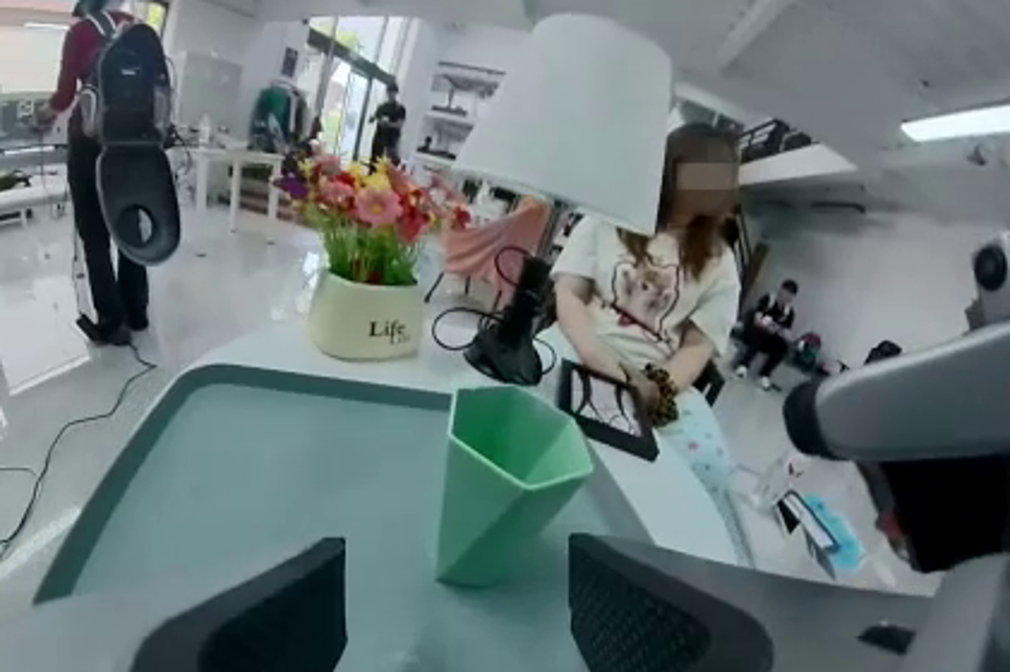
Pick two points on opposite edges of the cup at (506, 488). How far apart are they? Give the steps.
Actual span ≈ 5.1 cm
Edge pixels: (444, 482), (571, 495)
Span in the image = sqrt((571 - 444)^2 + (495 - 482)^2) = 128 px
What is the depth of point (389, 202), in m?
0.266
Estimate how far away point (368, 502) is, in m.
0.210
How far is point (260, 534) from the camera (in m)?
0.170
